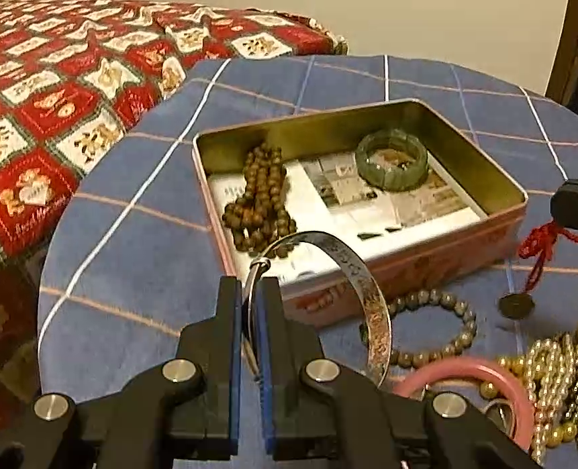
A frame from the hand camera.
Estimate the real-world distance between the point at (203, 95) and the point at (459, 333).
321 millimeters.
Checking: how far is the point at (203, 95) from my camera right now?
394 millimeters.
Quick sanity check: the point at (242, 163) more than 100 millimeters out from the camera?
Yes.
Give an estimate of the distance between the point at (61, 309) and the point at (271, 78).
322 millimeters.
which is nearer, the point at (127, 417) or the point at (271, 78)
The point at (127, 417).
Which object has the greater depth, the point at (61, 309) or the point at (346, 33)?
The point at (346, 33).
